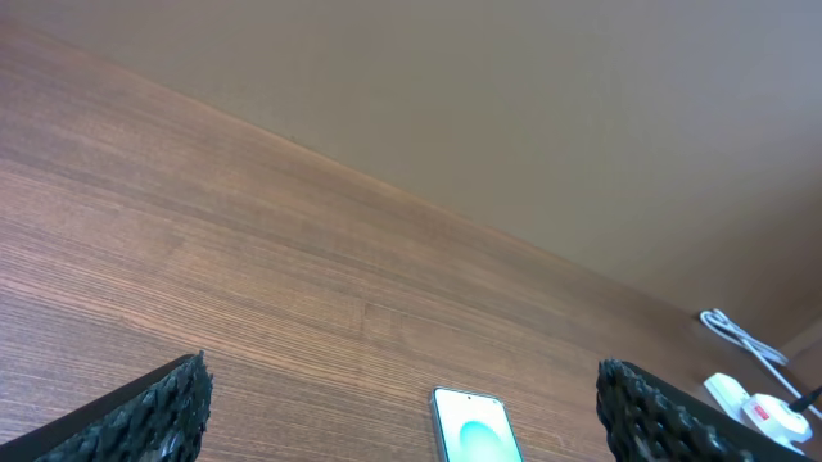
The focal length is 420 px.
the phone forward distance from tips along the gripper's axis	15.1 cm
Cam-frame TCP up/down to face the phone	down
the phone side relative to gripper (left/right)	right
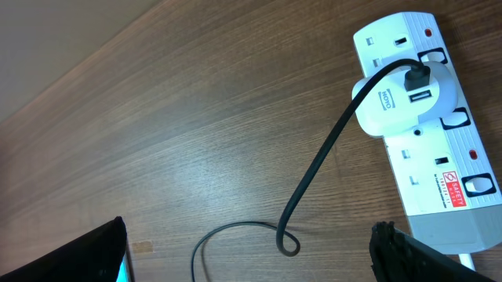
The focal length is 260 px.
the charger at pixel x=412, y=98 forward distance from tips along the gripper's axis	11.5 cm
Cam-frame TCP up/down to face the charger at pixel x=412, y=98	up
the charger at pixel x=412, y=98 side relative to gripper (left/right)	right
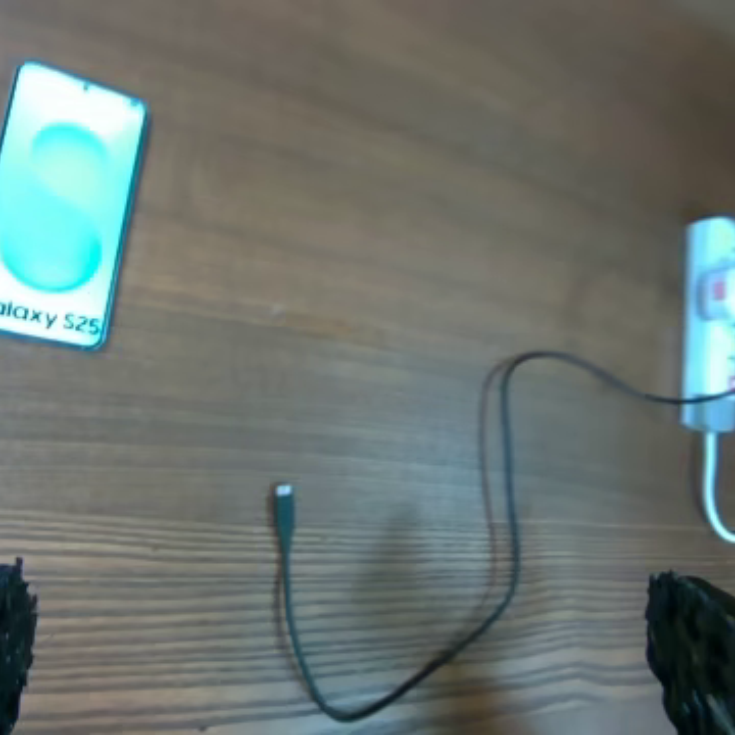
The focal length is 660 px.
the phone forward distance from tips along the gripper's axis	28.2 cm
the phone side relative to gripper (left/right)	left
